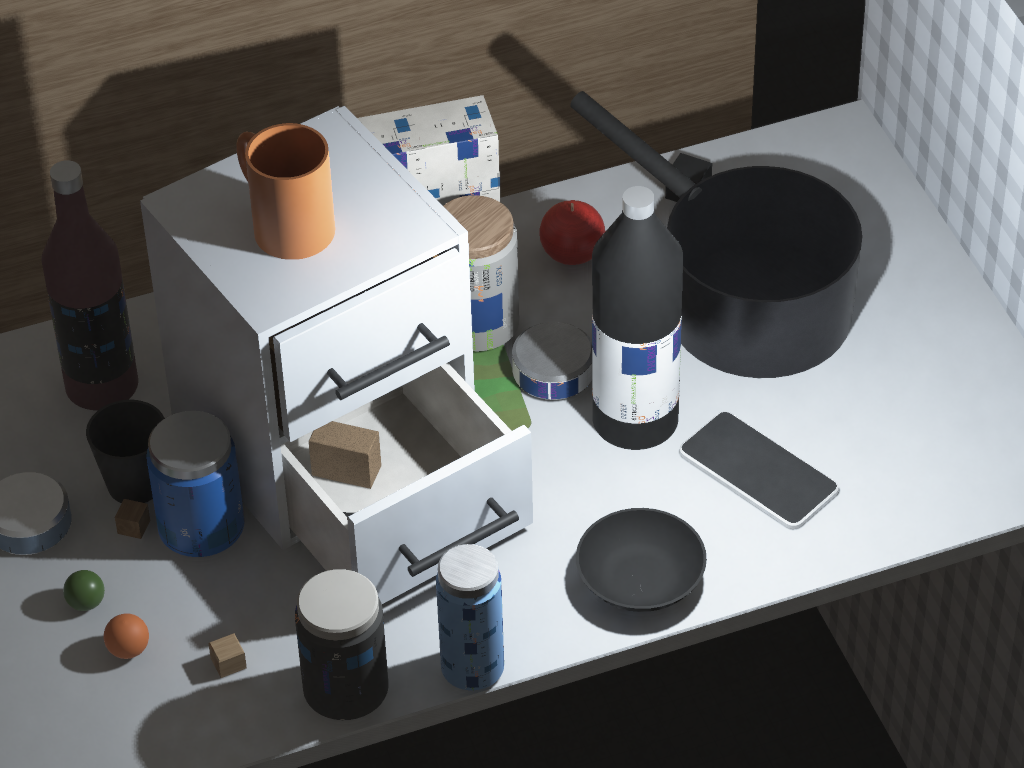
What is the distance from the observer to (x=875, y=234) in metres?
3.353

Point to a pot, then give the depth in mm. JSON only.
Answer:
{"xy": [755, 259], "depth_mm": 3325}

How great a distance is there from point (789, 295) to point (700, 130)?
2.244 feet

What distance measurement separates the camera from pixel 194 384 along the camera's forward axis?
10.084 feet

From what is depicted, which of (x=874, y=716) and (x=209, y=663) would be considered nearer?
(x=209, y=663)

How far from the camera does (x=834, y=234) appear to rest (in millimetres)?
3271

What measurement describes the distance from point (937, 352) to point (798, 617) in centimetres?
100.0

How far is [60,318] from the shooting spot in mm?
3113

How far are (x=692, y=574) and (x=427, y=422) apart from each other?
331 mm

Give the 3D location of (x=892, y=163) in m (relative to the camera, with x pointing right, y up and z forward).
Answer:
(0.419, 0.243, 3.428)

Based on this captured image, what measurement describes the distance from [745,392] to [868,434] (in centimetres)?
13.6

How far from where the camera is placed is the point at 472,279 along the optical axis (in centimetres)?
315.9

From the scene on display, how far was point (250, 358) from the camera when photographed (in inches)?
113.77

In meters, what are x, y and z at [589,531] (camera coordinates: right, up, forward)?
(0.075, -0.144, 3.034)

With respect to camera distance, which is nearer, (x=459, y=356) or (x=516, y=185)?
(x=459, y=356)

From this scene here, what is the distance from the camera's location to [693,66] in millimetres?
3847

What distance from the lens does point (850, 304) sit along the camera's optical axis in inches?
126.43

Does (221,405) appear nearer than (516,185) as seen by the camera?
Yes
